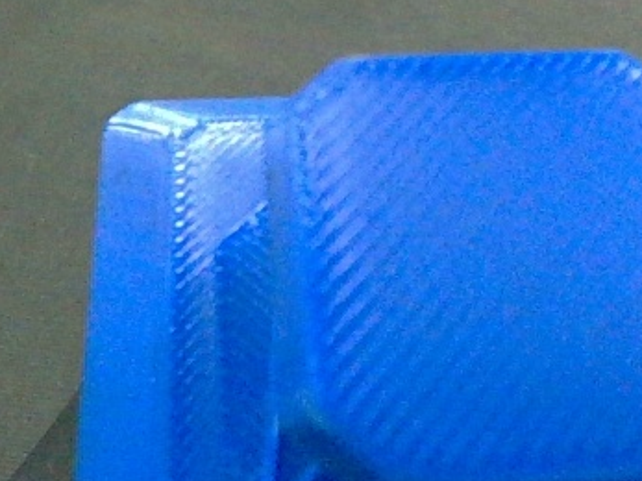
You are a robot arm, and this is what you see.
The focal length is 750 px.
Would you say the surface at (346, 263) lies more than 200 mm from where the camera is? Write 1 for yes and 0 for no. 0
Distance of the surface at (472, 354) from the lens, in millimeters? 61 mm
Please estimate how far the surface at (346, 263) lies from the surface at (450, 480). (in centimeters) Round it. 2 cm
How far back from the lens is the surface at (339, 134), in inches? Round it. 3 in
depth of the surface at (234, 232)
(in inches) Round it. 3 in
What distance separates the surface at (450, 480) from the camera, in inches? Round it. 2 in
